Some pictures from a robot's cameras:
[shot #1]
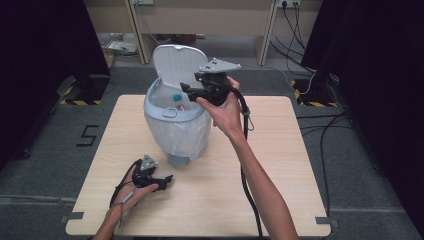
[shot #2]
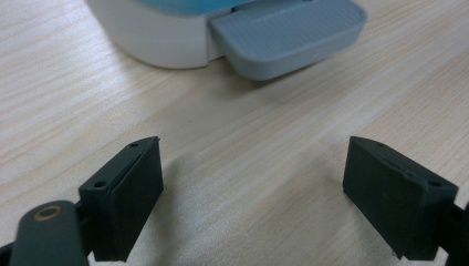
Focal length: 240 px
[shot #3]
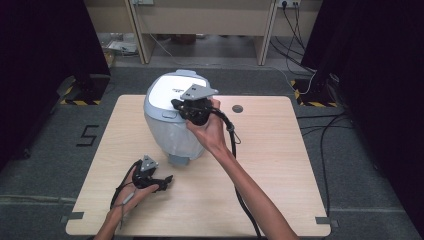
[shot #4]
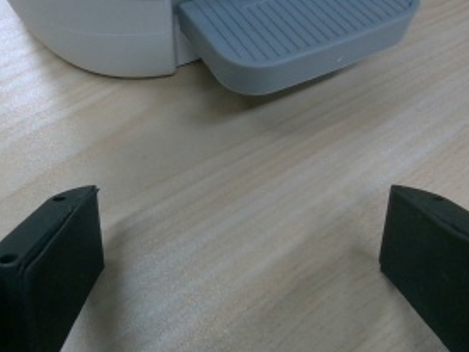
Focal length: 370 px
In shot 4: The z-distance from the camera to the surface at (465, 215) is seventy-eight millimetres.
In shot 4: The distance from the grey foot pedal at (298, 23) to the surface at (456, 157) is seventy-two millimetres.
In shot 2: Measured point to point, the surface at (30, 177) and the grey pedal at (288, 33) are one hundred thirty-two millimetres apart.
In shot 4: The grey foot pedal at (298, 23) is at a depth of one hundred eleven millimetres.
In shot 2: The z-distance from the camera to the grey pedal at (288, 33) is one hundred eight millimetres.
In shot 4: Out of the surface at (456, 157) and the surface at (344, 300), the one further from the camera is the surface at (456, 157).
